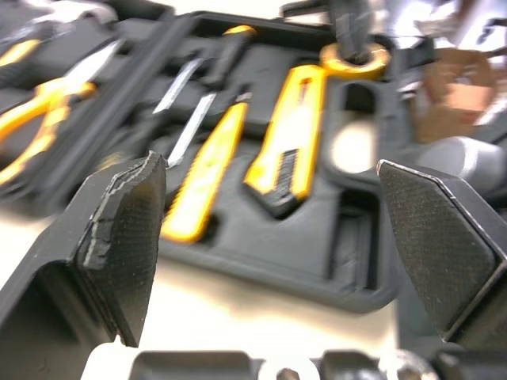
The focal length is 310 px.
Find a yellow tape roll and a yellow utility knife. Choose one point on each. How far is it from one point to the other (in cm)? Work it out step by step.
Yellow tape roll: at (337, 66), depth ~ 24.2 cm
Yellow utility knife: at (184, 226), depth ~ 16.9 cm
Gap in the image plane ~ 15.5 cm
Depth gap = 24.2 - 16.9 = 7.3 cm
Straight-line distance = sqrt(gap in the image plane**2 + depth gap**2) = sqrt(15.5**2 + 7.3**2) = 17.1 cm
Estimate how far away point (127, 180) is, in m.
0.071
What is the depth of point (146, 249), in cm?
7.5
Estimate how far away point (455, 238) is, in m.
0.065
